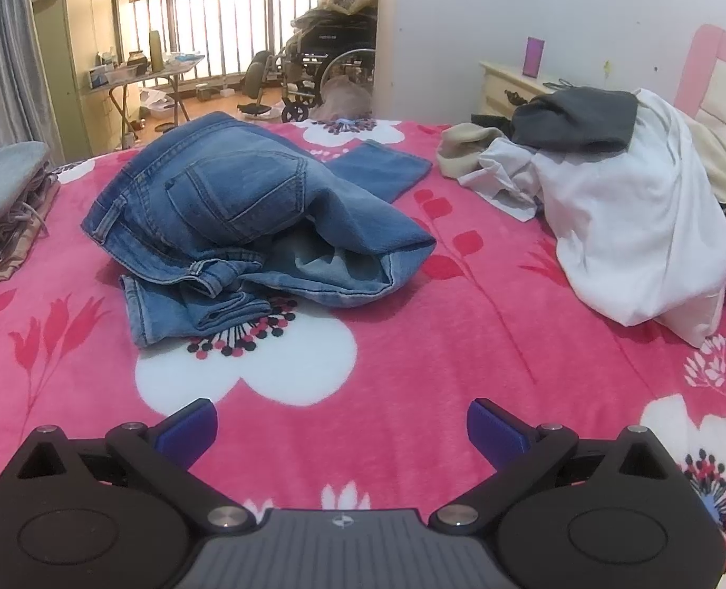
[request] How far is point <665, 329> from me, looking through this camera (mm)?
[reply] 340 millimeters
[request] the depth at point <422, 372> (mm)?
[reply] 288 millimeters
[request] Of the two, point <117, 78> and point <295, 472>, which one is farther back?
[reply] point <117, 78>
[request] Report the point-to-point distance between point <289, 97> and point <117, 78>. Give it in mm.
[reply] 1074 millimeters
